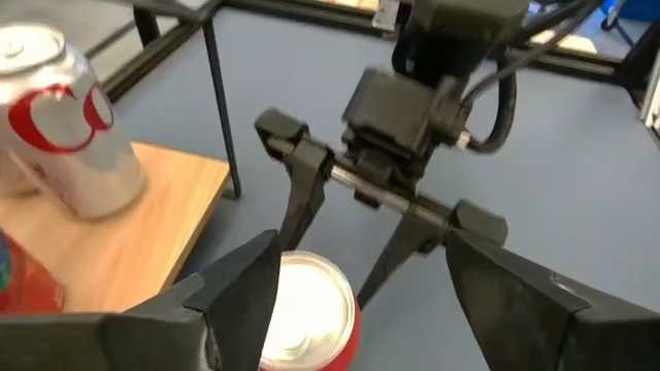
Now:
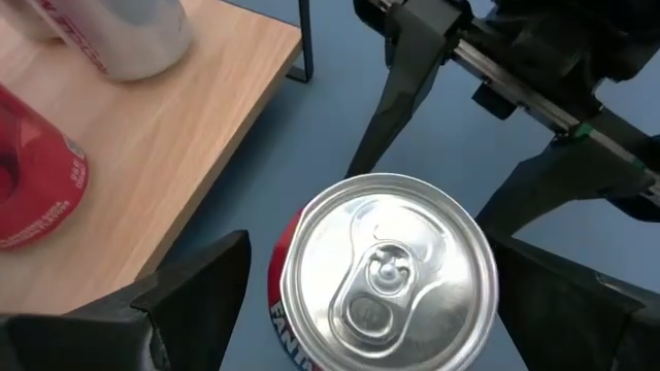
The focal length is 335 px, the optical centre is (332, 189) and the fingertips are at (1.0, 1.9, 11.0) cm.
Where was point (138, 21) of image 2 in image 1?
[105, 169]
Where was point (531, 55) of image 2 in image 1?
[368, 170]
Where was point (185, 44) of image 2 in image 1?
[141, 183]
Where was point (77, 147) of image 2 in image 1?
[55, 276]
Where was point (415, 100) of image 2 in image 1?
[310, 207]
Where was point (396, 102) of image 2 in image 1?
[297, 210]
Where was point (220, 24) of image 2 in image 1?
[166, 164]
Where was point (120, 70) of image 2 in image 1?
[89, 209]
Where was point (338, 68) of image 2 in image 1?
[260, 187]
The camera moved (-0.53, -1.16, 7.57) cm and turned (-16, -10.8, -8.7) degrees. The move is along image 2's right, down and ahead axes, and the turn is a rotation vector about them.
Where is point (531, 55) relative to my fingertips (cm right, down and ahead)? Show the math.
In image 1: (368, 170)
Lens distortion: small
Corrected for the turn = (368, 170) rotated by (16, 10.8, 8.7) degrees = (449, 81)
Parallax in x = 449 - 531 = -82 px
Pixels from centre = 449 - 332 = 117 px
Depth = (focal length × move right - pixels from centre × move ahead) / parallax = (335 × (-0.53) - 117 × 7.57) / (-82) = (-177.55 - 885.69) / (-82) = -1063.24 / (-82) = 13.0 cm
Right of the camera ≈ 7.9 cm
Down from the camera ≈ -5.3 cm
Offset = (right, down, depth) - fingertips = (7.9, -5.3, 13.0) - (1.0, 1.9, 11.0) = (6.9, -7.2, 2.0) cm
Is that point where the fingertips would close? no
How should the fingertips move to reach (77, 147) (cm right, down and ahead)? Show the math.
In image 1: (55, 276)
Lens distortion: small
Corrected for the turn = (55, 276) rotated by (16, 10.8, 8.7) degrees = (149, 144)
Parallax in x = 149 - 77 = 72 px
Pixels from centre = 149 - 332 = -183 px
Depth = (focal length × move right - pixels from centre × move ahead) / parallax = (335 × (-0.53) - (-183) × 7.57) / 72 = (-177.55 - (-1385.31)) / 72 = 1207.76 / 72 = 16.8 cm
Right of the camera ≈ -13.0 cm
Down from the camera ≈ -2.1 cm
Offset = (right, down, depth) - fingertips = (-13.0, -2.1, 16.8) - (1.0, 1.9, 11.0) = (-14.0, -4.0, 5.8) cm
Is that point where the fingertips would close? no
